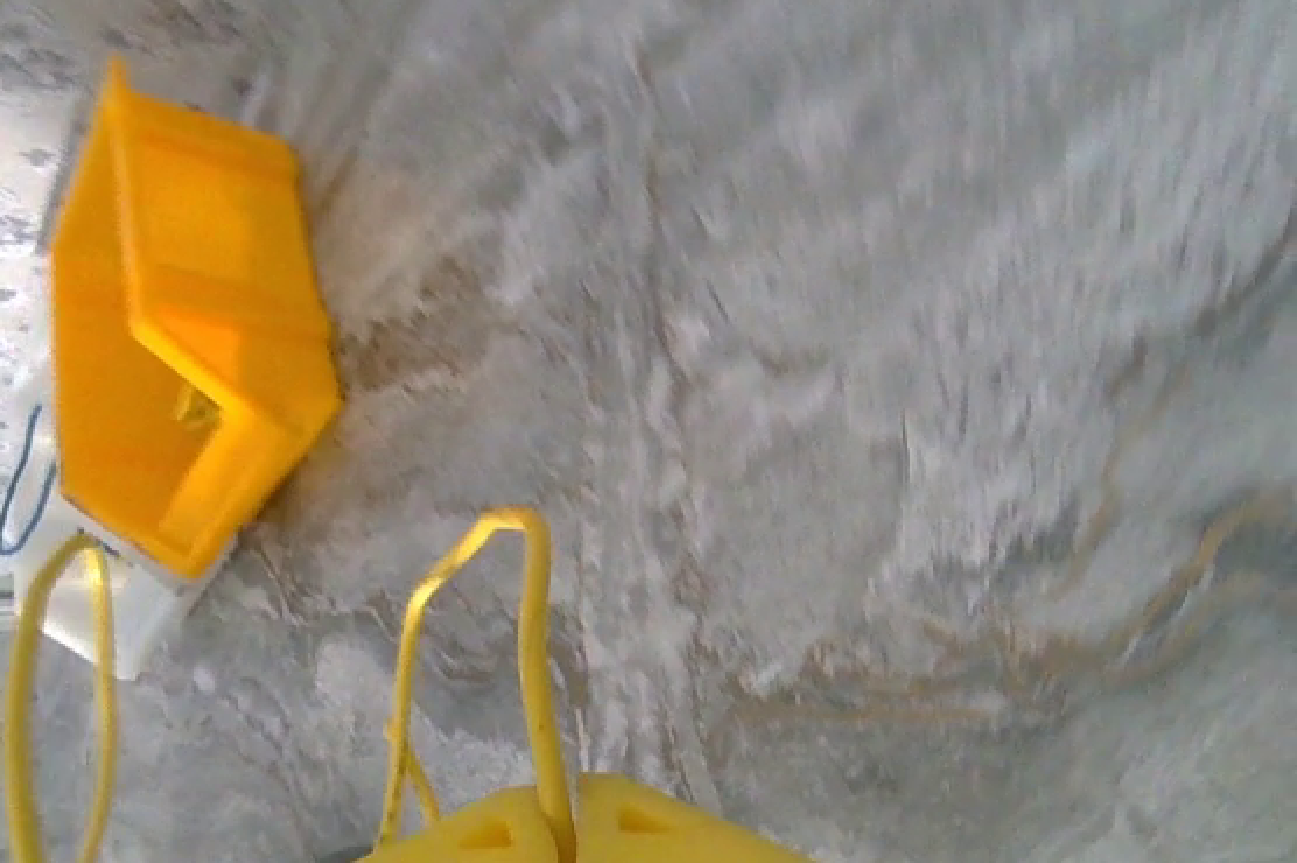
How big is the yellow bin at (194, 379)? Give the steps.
Physical size ≈ 19.0 cm
Edge pixels: (188, 110), (202, 572)
Size in pixels = sqrt((202 - 188)^2 + (572 - 110)^2) = 462 px
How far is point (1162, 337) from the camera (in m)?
0.137
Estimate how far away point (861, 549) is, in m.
0.175
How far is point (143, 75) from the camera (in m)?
0.467
